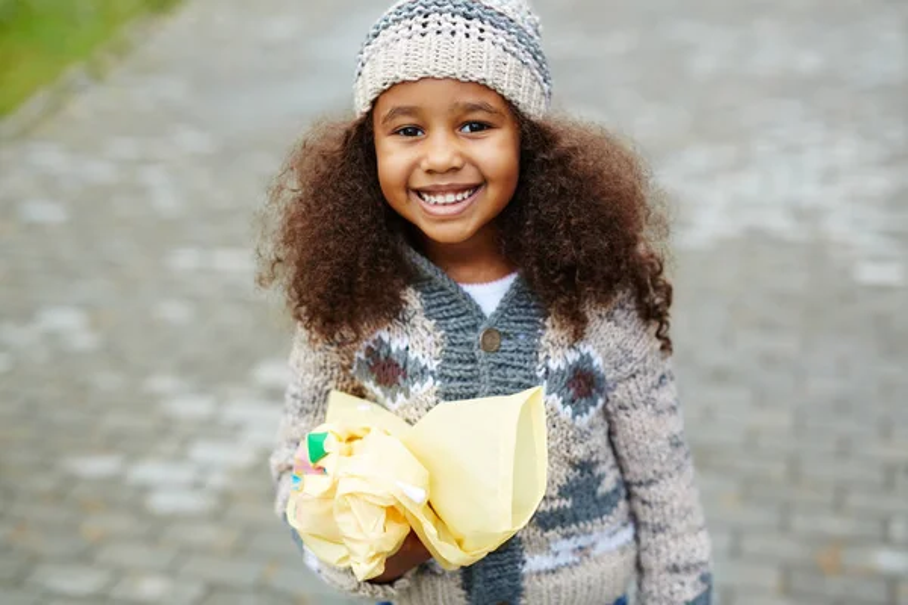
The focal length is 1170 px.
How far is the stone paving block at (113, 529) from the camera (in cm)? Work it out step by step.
Edges: (78, 532), (147, 522)
Physical size ≈ 22.8 cm
Size in the image = √((147 − 78)² + (532 − 522)²) = 70 px
Distance = focal length × physical size ÷ size in the image = 1170 × 22.8 ÷ 70 = 381.1 cm
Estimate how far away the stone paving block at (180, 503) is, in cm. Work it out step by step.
Edges: (145, 501), (216, 501)
Physical size ≈ 23.8 cm
Size in the image = 216 − 145 = 71 px
Distance = focal length × physical size ÷ size in the image = 1170 × 23.8 ÷ 71 = 392.2 cm
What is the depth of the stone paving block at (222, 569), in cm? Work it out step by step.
Edges: (180, 569), (262, 573)
Physical size ≈ 25.3 cm
Size in the image = √((262 − 180)² + (573 − 569)²) = 82 px
Distance = focal length × physical size ÷ size in the image = 1170 × 25.3 ÷ 82 = 361.0 cm
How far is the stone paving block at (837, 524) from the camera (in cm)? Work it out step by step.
Edges: (780, 524), (893, 525)
Physical size ≈ 36.3 cm
Size in the image = √((893 − 780)² + (525 − 524)²) = 113 px
Distance = focal length × physical size ÷ size in the image = 1170 × 36.3 ÷ 113 = 375.8 cm
